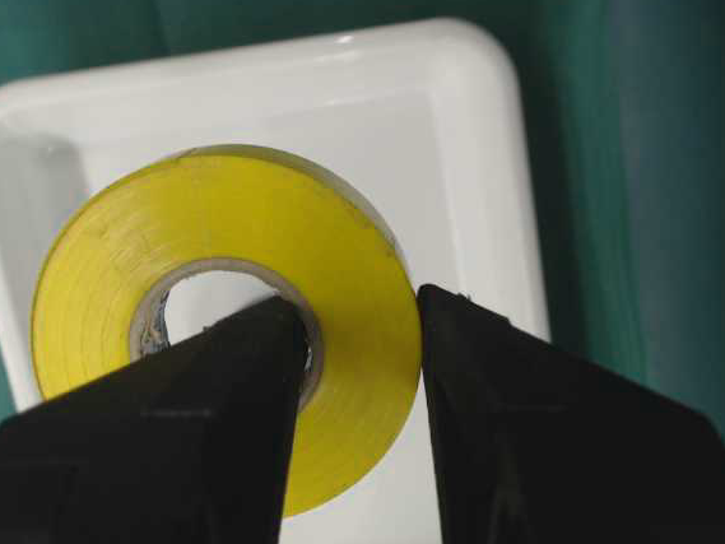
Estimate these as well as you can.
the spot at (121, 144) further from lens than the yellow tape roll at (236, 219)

yes

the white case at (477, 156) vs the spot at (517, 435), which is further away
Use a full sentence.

When the white case at (477, 156) and the spot at (517, 435) are compared by camera distance, the farther is the white case at (477, 156).

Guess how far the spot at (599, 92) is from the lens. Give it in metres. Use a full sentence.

In camera coordinates, the spot at (599, 92) has a depth of 0.394 m.

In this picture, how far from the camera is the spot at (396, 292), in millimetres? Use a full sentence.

In camera coordinates, the spot at (396, 292) has a depth of 139 mm.

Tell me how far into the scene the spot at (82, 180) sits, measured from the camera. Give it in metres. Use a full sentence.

From the viewpoint of this photo, the spot at (82, 180) is 0.354 m away.

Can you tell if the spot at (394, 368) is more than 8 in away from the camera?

no

